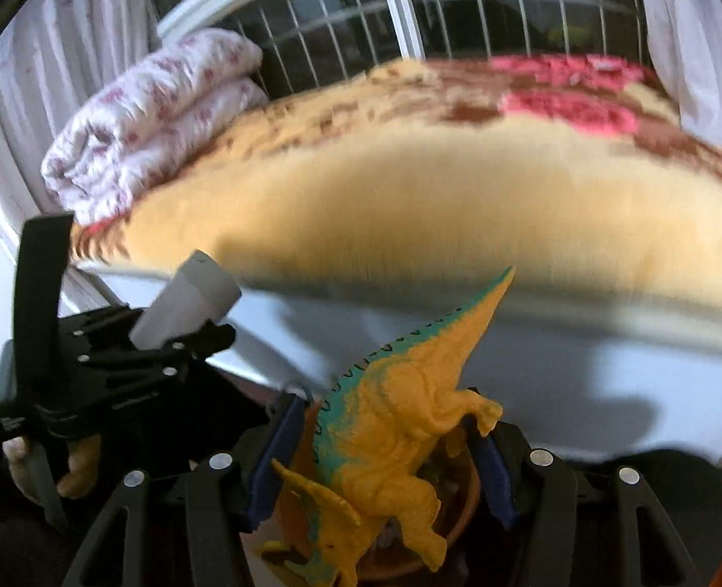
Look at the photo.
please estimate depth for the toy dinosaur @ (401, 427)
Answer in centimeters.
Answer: 8.4 centimeters
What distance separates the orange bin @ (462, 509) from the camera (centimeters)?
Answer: 25.0 centimeters
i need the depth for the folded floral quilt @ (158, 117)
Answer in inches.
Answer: 19.6 inches
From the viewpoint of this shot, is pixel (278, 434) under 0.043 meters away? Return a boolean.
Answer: false
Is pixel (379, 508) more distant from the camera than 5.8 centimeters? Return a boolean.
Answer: true
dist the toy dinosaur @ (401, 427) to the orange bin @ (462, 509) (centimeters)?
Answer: 25.7 centimeters
